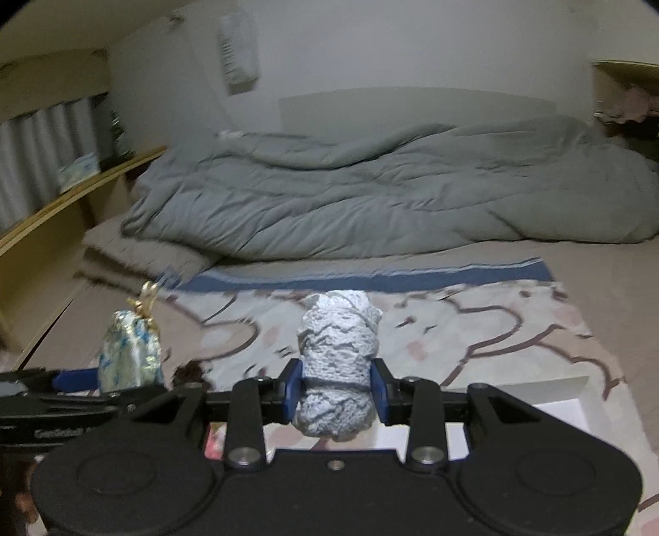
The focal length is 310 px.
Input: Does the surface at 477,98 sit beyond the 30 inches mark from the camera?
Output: yes
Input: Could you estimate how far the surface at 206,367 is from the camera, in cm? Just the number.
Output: 50.8
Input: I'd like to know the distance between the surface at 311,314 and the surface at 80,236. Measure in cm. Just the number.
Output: 132.9
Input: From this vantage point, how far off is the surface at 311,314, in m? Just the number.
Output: 0.145
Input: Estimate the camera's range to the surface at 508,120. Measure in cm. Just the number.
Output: 89.7
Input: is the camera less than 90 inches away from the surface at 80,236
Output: yes
